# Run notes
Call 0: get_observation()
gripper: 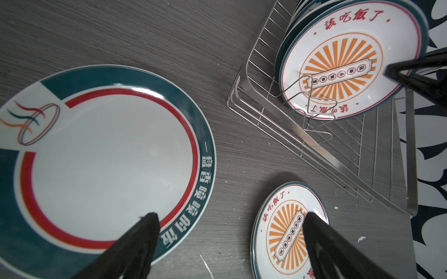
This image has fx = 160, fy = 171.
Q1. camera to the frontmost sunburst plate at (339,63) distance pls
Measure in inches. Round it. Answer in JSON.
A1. {"answer_in": 10}

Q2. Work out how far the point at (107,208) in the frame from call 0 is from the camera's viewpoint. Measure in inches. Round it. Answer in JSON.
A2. {"answer_in": 6}

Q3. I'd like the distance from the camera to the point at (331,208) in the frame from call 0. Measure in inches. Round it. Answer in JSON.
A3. {"answer_in": 14}

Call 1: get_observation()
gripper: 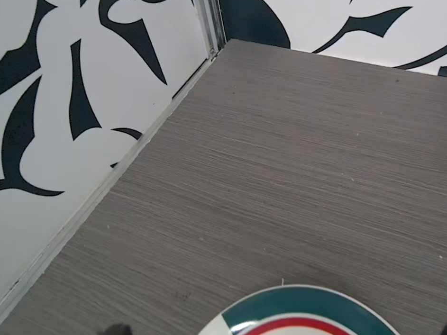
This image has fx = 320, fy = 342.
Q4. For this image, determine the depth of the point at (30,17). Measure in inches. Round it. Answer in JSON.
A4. {"answer_in": 15}

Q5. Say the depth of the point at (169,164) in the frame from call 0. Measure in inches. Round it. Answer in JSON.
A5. {"answer_in": 8}

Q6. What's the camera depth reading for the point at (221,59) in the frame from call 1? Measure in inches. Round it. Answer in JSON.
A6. {"answer_in": 22}

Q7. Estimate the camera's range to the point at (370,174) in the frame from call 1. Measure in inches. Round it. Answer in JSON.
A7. {"answer_in": 14}

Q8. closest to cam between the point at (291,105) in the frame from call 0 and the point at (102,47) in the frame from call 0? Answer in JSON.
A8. {"answer": "point at (102,47) in the frame from call 0"}

